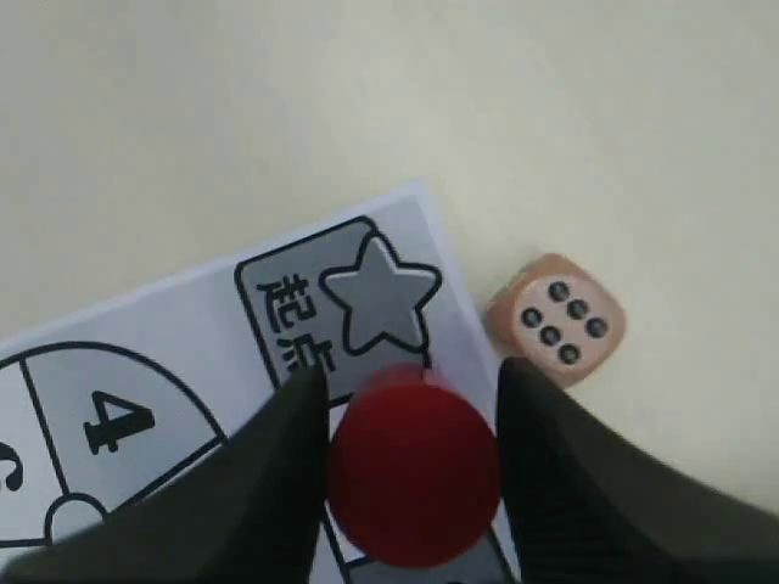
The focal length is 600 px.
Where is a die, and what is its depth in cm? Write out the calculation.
Location: (558, 319)
Opposite edges: (514, 276), (601, 363)
Span in the image = √((601 - 514)² + (363 - 276)²) = 123 px
Actual span ≈ 3.1 cm
Depth = focal length × actual span / span in the image = 600 × 3.1 / 123 = 15.1 cm
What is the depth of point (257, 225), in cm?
19.5
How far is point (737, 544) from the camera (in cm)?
5.5
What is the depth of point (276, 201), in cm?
19.4
